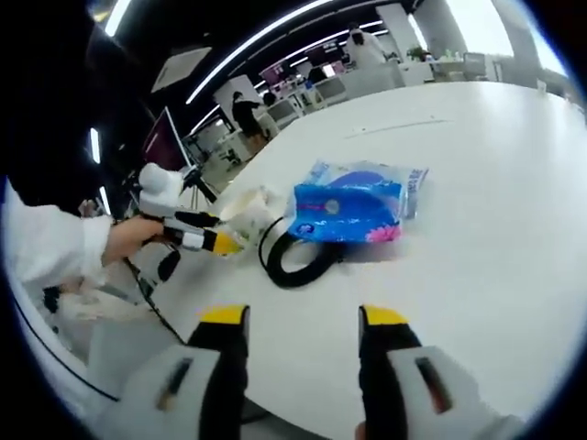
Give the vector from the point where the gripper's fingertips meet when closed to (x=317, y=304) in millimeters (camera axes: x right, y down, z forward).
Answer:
(6, 33, 66)

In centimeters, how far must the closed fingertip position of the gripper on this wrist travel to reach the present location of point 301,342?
7.9

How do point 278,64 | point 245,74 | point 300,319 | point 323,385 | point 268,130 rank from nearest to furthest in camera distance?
point 323,385
point 300,319
point 278,64
point 268,130
point 245,74

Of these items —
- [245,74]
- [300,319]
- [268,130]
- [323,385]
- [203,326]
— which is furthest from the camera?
[245,74]

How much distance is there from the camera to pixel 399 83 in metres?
0.90

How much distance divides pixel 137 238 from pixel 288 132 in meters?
0.83

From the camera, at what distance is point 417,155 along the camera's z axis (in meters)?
0.28

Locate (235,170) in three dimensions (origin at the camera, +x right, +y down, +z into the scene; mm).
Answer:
(-1555, -1205, 4179)

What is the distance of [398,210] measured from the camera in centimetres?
18.9

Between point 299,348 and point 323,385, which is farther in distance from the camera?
point 299,348

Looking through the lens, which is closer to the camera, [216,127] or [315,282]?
[315,282]

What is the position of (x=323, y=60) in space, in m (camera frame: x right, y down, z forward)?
(0.349, -2.686, 2.313)

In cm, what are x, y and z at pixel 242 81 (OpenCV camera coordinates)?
(-168.9, -402.3, 417.7)

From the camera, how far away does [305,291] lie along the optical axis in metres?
0.21

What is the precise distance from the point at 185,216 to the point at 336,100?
2636 mm

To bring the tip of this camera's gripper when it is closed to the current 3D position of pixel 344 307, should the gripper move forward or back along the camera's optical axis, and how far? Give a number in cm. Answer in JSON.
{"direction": "forward", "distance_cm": 4.9}

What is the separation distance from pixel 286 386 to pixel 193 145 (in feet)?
19.10

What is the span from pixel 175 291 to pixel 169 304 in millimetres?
38

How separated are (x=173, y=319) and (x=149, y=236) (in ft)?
0.62

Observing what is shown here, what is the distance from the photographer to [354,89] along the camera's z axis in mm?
1089

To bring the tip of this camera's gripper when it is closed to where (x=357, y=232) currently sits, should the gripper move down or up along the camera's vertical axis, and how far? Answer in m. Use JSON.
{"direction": "up", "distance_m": 0.045}

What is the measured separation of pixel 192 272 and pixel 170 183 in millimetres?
230

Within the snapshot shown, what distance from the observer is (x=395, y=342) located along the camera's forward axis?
0.217 feet

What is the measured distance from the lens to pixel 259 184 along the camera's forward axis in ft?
1.73

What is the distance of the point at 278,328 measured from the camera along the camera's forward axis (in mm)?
192

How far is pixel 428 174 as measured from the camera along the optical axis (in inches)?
9.50

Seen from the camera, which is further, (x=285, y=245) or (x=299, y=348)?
(x=285, y=245)
